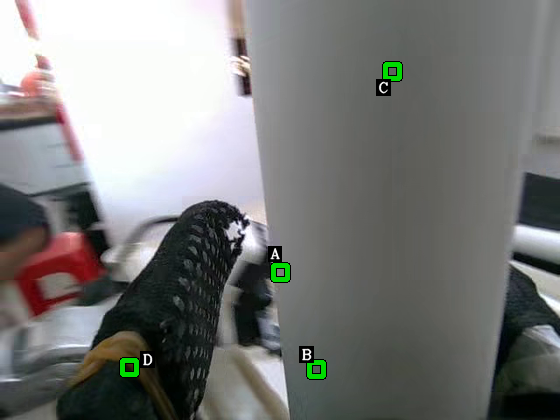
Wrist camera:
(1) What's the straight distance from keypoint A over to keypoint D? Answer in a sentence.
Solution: In the real scene, keypoint A and keypoint D are separated by 2.9 cm, point to point.
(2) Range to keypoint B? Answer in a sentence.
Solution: The z-distance from the camera to keypoint B is 6.1 cm.
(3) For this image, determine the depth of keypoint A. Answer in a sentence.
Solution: Keypoint A appears at a camera distance of 6.1 cm.
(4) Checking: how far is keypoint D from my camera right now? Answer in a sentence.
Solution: Keypoint D lies at roughly 5.8 cm from the camera.
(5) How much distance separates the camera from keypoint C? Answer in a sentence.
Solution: Keypoint C has a depth from the camera of 4.0 cm.
